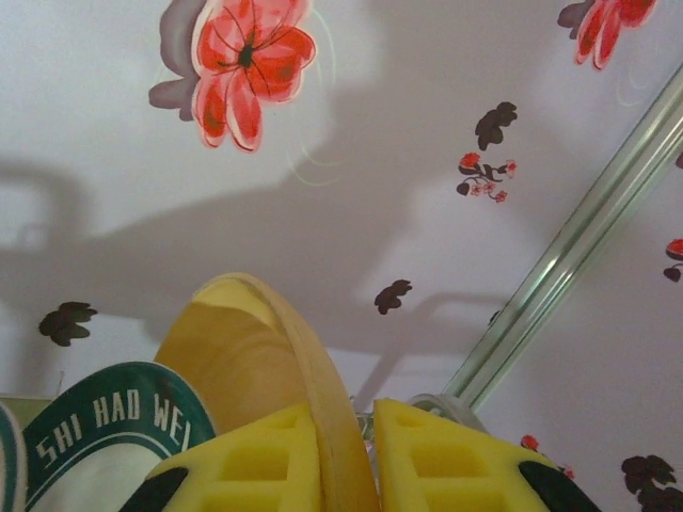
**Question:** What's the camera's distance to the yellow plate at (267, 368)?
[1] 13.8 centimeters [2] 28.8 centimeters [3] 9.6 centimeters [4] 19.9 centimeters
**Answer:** 1

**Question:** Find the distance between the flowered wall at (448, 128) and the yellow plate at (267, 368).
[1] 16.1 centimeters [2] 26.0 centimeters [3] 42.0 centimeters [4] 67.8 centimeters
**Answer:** 2

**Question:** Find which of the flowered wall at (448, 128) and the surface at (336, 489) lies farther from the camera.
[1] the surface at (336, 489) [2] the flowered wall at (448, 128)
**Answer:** 2

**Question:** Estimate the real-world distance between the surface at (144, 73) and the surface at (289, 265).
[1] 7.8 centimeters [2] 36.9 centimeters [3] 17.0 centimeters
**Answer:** 3

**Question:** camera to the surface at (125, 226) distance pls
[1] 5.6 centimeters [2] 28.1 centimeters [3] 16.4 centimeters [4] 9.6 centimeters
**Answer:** 2

